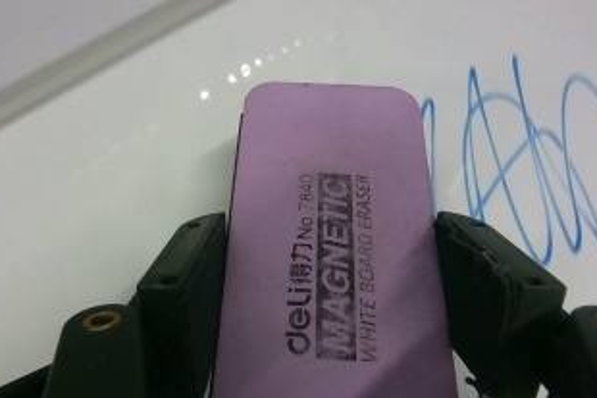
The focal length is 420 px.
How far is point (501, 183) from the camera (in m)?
0.142
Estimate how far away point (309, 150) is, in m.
0.099
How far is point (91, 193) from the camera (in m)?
0.148
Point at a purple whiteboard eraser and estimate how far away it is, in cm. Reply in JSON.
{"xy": [334, 389], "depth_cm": 7.7}
